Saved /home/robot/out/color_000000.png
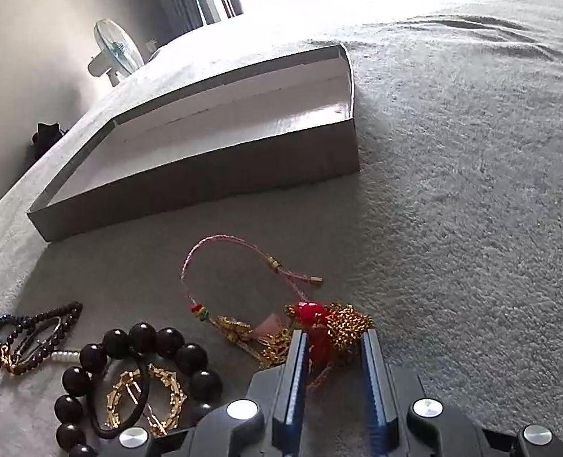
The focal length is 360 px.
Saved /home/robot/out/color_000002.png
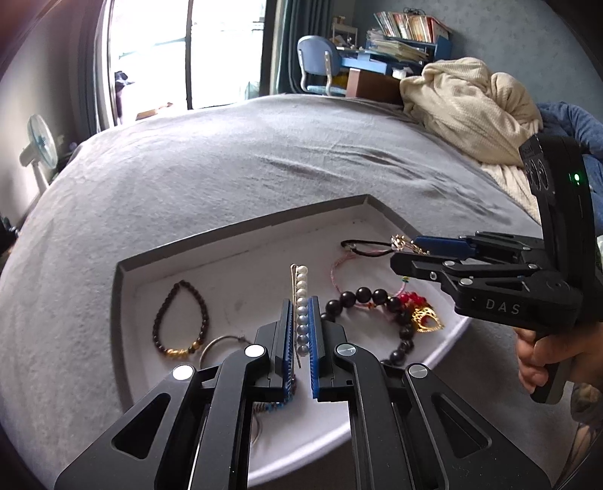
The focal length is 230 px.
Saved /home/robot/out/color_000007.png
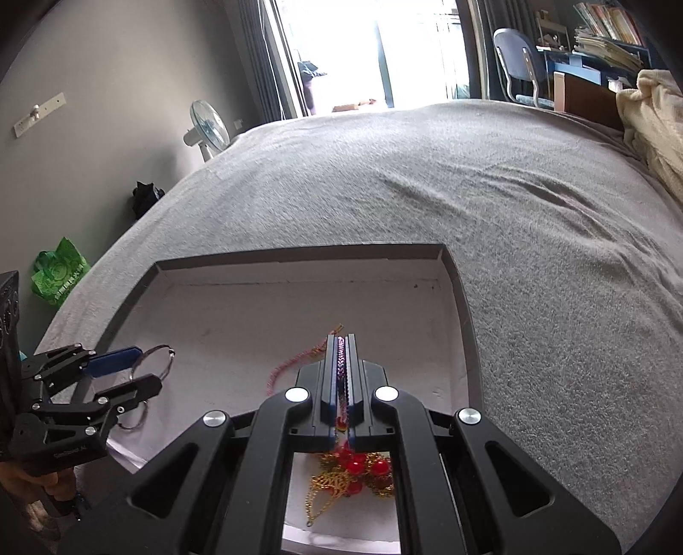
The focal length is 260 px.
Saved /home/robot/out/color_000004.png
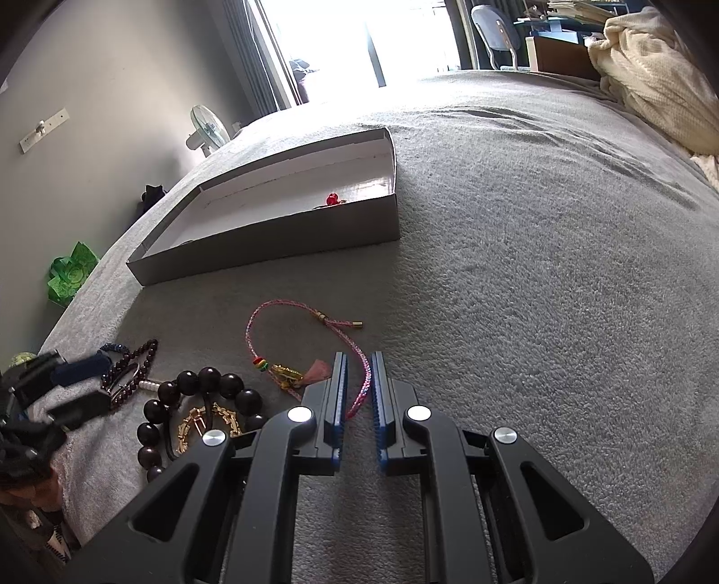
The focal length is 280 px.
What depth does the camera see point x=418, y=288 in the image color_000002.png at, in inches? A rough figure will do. 9
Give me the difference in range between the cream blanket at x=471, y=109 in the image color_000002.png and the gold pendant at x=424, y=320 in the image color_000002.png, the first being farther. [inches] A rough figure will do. 16
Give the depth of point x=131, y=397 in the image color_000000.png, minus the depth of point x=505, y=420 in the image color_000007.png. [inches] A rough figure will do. 1
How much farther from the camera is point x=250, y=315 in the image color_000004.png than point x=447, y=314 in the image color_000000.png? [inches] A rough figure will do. 2
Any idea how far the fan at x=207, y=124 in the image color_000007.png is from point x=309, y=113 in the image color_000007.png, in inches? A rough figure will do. 52
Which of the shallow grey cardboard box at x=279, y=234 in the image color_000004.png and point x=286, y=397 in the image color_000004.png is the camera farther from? shallow grey cardboard box at x=279, y=234 in the image color_000004.png
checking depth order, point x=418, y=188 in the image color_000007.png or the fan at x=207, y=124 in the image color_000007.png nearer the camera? point x=418, y=188 in the image color_000007.png
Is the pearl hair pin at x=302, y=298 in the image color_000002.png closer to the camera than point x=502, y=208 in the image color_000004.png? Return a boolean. True
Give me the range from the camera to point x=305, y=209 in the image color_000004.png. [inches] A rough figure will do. 10
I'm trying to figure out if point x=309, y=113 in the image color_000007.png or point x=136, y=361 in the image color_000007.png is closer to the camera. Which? point x=136, y=361 in the image color_000007.png
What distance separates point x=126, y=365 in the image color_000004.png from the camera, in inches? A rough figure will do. 7
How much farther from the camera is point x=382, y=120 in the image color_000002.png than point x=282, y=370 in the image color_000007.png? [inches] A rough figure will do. 25
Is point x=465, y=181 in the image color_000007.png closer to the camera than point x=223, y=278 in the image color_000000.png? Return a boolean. False
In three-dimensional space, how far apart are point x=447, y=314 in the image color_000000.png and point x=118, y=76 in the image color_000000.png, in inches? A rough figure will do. 81
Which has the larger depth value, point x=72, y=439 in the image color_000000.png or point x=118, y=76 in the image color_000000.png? point x=118, y=76 in the image color_000000.png
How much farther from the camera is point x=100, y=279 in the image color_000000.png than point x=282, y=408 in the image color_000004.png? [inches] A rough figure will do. 4
